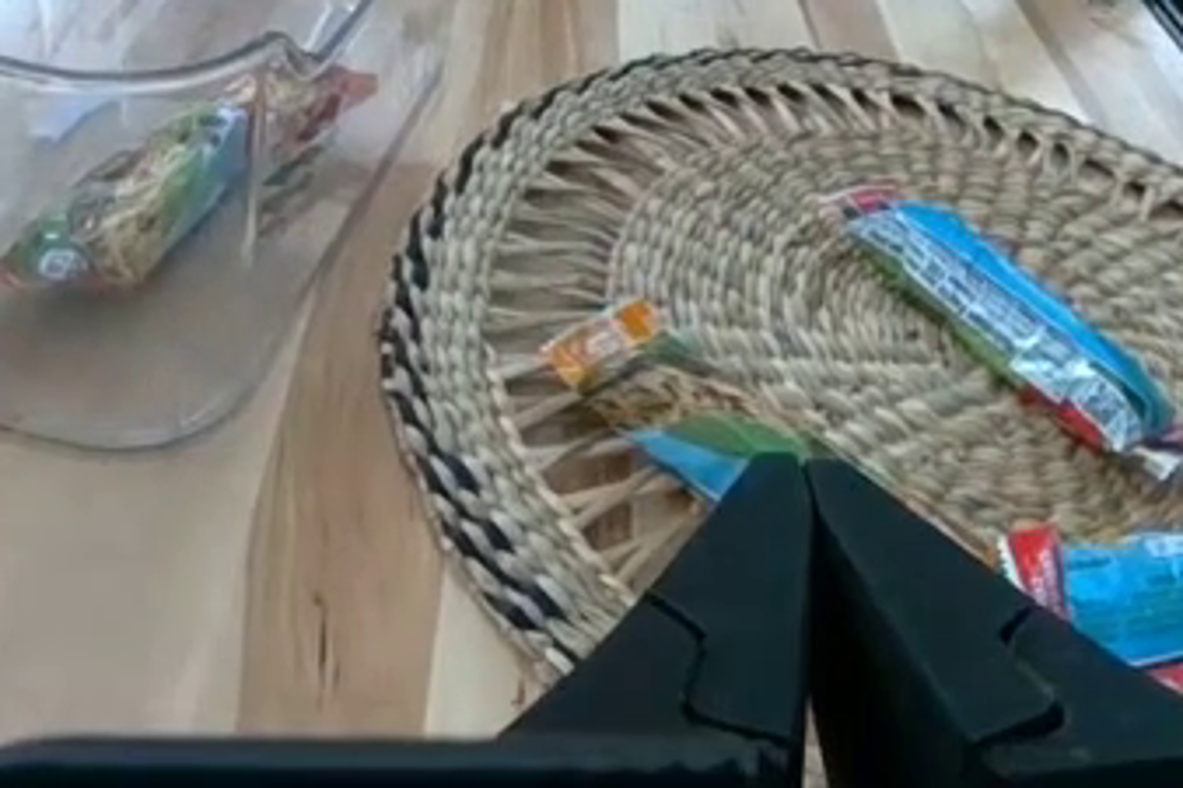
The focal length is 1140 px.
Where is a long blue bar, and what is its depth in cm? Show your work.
Location: (1009, 313)
Opposite edges: (882, 201), (1181, 465)
Span in pixels = sqrt((1181 - 882)^2 + (465 - 201)^2) = 399 px
Real span: about 12.5 cm
Distance = focal length * real span / span in pixels = 1140 * 12.5 / 399 = 35.7 cm
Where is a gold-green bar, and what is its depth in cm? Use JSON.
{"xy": [145, 201], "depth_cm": 28.8}
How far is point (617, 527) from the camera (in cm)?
27.5
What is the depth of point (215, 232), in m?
0.320
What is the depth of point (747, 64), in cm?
46.5
